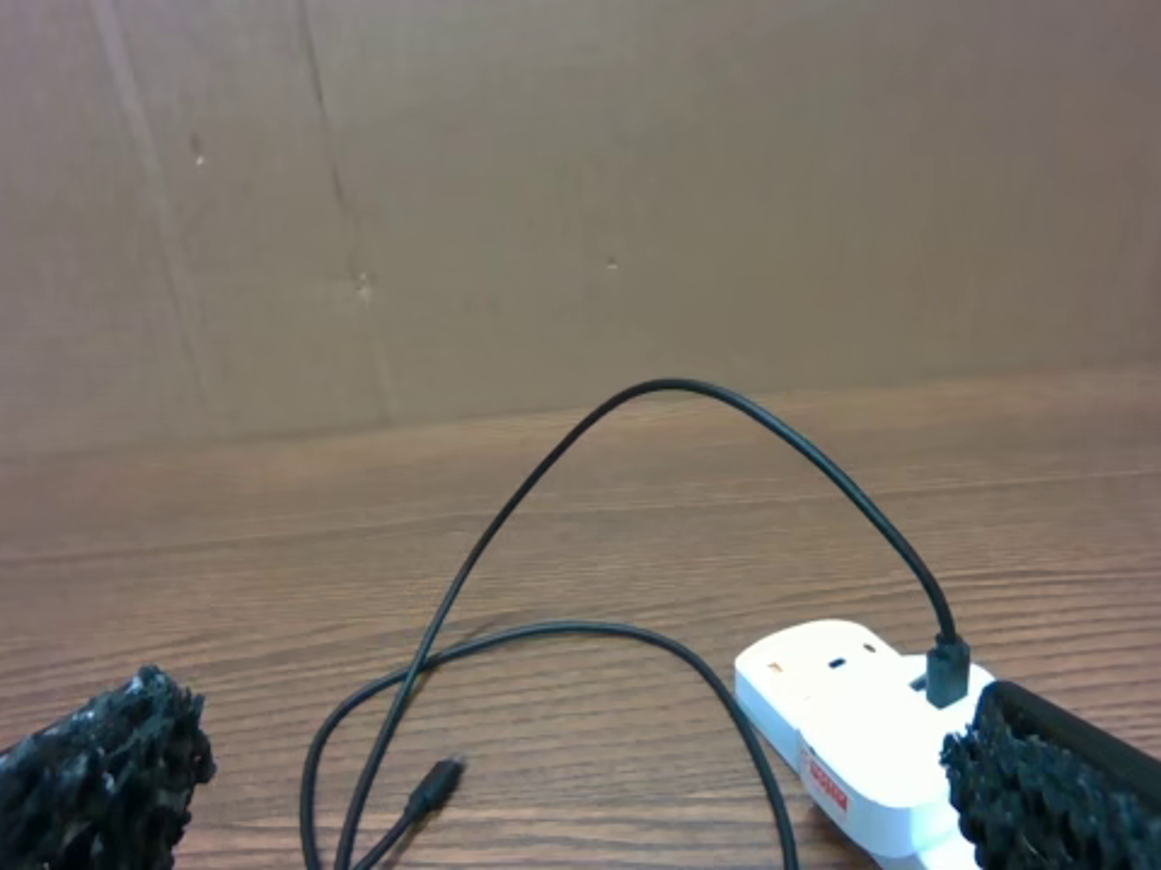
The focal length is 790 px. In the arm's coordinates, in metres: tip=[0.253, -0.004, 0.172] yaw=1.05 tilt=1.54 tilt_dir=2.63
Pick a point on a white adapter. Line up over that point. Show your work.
White adapter: at (830, 689)
Going straight down, the gripper lands: below the picture
Error right in the picture ≈ 0.072 m
Error up in the picture ≈ 0.145 m
Picture right, in the arm's axes = (cos(yaw), sin(yaw)) = (cos(1.05), sin(1.05)) = (0.498, 0.867)
Picture up, in the arm's axes = (-sin(yaw), cos(yaw)) = (-0.867, 0.498)
Move = error right × picture right + error up × picture up = 0.072 × (0.498, 0.867) + 0.145 × (-0.867, 0.498) = (-0.090, 0.135) m
Goal = tip + move = (0.253, -0.004) + (-0.090, 0.135) = (0.163, 0.131) m
Length of the move = √((-0.090)² + 0.135²) = 0.162 m
Lined up already (within 0.02 m)? 0.162 ≥ 0.02, so no
